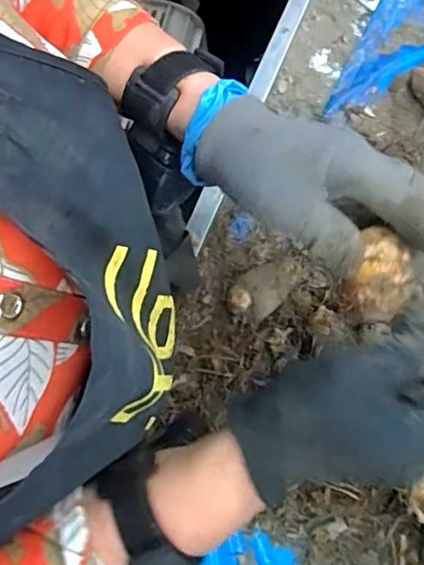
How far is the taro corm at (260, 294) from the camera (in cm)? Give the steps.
Edge pixels: (232, 315), (296, 258)
Physical size ≈ 7.2 cm
Apparent size = √((296 - 232)² + (315 - 258)²) = 86 px
Focal length ≈ 560 px
Distance = focal length × physical size / apparent size = 560 × 7.2 / 86 = 46.9 cm
